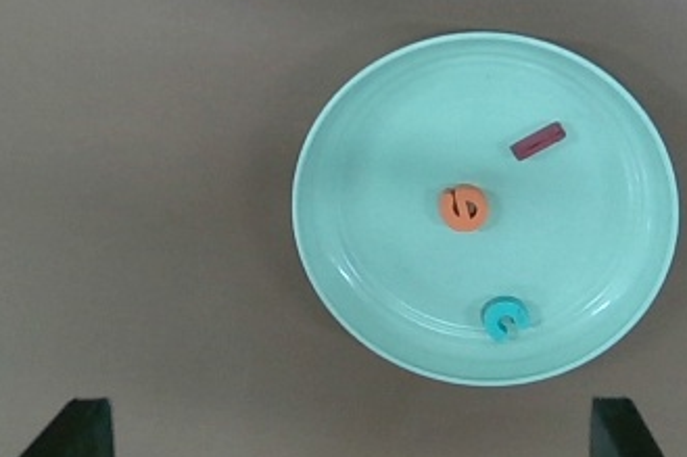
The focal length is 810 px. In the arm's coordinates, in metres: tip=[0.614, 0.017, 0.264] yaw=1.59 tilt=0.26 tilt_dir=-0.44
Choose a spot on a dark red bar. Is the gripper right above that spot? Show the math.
Dark red bar: pixel (554, 132)
Where the gripper would land: (445, 68)
Offset right in the image ≈ 0.056 m
Offset up in the image ≈ -0.035 m
Image right, in the arm's axes = (cos(yaw), sin(yaw)) = (cos(1.59), sin(1.59)) = (-0.019, 1.000)
Image up, in the arm's axes = (-sin(yaw), cos(yaw)) = (-1.000, -0.019)
Move = offset right * image right + offset up * image up = 0.056 * (-0.019, 1.000) + (-0.035) * (-1.000, -0.019) = (0.034, 0.057) m
Goal = tip + move = (0.614, 0.017) + (0.034, 0.057) = (0.648, 0.074) m
Length of the move = sqrt(0.034^2 + 0.057^2) = 0.066 m
Lined up (within 0.02 m)? 0.066 >= 0.02, so no
